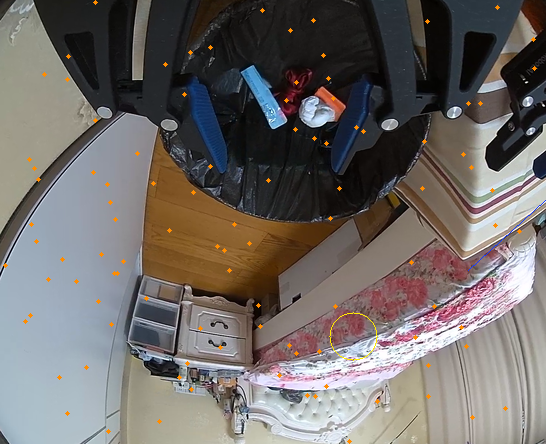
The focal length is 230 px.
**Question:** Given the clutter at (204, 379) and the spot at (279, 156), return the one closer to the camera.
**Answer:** The spot at (279, 156), by the look of it.

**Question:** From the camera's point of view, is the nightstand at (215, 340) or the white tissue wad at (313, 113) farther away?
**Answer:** The nightstand is further away.

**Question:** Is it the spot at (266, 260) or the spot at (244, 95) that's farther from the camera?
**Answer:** Probably the spot at (266, 260).

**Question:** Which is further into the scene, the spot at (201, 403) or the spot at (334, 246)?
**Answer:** It's the spot at (201, 403).

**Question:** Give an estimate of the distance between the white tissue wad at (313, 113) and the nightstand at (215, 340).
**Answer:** I get 1.49m.

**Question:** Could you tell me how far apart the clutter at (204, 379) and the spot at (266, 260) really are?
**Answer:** ~1.05m

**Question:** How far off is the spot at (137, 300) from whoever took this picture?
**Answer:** It's roughly 1.30m from the lens.

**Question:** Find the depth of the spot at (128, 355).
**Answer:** Roughly 1.26m from the viewpoint.

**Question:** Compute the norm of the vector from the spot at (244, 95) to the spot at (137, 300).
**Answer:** 1.54m or so.

